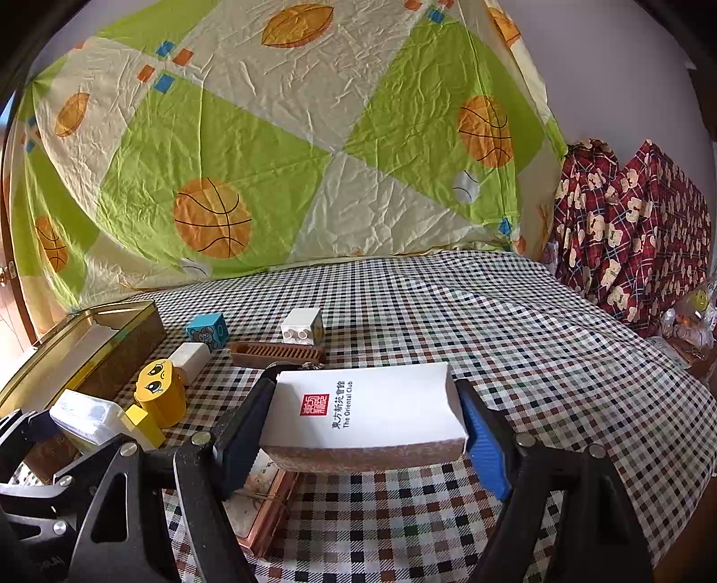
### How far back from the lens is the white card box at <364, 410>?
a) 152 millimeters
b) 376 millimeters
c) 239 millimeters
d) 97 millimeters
d

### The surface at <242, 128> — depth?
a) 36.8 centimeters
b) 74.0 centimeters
a

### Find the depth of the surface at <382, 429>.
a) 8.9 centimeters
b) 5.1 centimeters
a

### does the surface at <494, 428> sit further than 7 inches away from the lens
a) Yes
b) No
b

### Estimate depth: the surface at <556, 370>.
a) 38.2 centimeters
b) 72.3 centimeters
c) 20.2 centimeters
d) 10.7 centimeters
c

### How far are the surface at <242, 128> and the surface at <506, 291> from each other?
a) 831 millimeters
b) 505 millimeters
b

